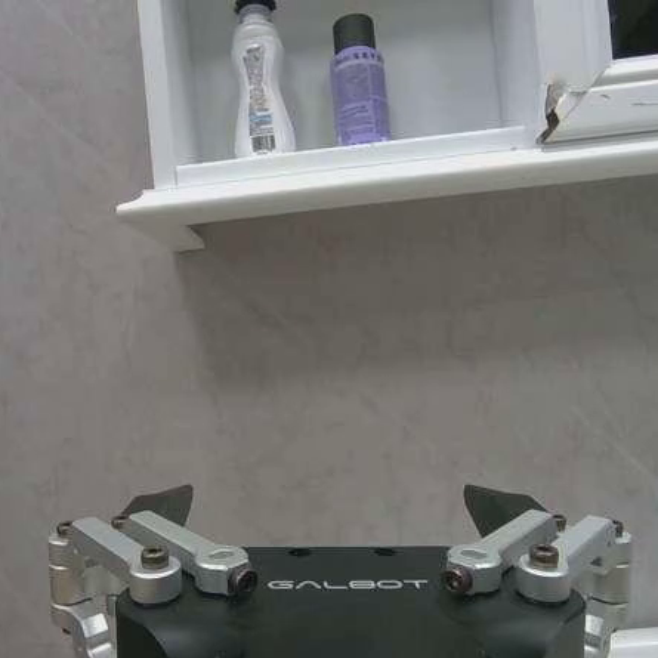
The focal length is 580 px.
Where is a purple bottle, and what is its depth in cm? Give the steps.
Location: (358, 73)
Edge pixels: (332, 81), (385, 76)
Apparent span = √((385 - 332)² + (81 - 76)²) = 53 px
Actual span ≈ 4.3 cm
Distance from the camera = focal length × actual span / apparent span = 580 × 4.3 / 53 = 47.1 cm
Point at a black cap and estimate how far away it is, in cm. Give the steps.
Location: (354, 30)
Edge pixels: (334, 34), (374, 29)
Apparent span = √((374 - 334)² + (34 - 29)²) = 40 px
Actual span ≈ 3.2 cm
Distance from the camera = focal length × actual span / apparent span = 580 × 3.2 / 40 = 46.4 cm
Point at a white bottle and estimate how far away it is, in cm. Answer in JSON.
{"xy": [265, 129], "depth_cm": 45.9}
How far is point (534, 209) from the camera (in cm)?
50.5
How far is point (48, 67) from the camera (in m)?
0.542
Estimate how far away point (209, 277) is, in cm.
53.1
